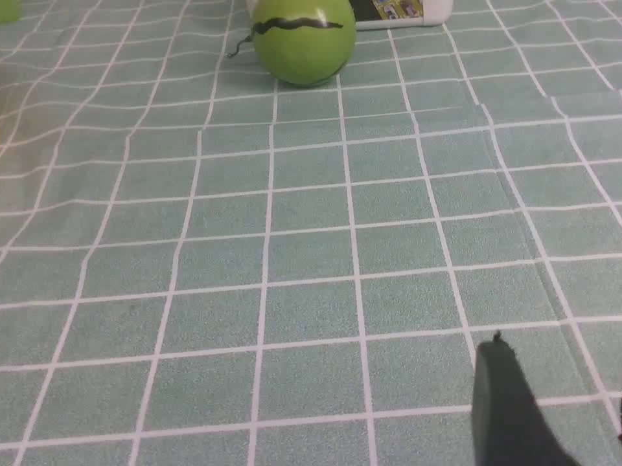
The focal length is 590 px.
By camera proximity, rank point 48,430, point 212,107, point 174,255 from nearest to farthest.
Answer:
point 48,430 < point 174,255 < point 212,107

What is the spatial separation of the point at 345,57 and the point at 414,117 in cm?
7.4

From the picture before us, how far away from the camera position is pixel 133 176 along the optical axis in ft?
1.36

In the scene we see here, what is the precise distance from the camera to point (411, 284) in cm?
30.6

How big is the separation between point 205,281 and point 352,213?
0.314ft

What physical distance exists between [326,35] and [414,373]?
0.862ft

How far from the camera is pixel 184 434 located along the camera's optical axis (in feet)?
0.85

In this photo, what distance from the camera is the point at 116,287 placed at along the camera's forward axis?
33.3cm

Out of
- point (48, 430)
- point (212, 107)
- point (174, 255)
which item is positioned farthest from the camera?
point (212, 107)

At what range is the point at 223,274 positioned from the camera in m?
0.33

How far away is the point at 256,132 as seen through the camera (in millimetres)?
438

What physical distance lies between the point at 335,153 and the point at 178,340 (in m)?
0.17

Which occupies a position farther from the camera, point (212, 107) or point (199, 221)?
point (212, 107)

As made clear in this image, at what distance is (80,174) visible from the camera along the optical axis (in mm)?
425

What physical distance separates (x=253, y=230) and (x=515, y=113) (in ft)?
0.68

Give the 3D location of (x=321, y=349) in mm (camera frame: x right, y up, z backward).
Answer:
(5, -57, -283)

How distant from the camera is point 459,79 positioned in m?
0.46

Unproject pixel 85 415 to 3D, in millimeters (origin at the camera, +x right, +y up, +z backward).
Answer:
(-102, -83, -272)

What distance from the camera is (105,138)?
46.0 cm

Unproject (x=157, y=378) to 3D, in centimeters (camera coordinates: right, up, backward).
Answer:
(-7.3, -6.9, -28.3)

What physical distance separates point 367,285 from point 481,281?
2.31 inches

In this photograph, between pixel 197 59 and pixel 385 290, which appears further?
pixel 197 59

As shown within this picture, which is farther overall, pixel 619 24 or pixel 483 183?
pixel 619 24
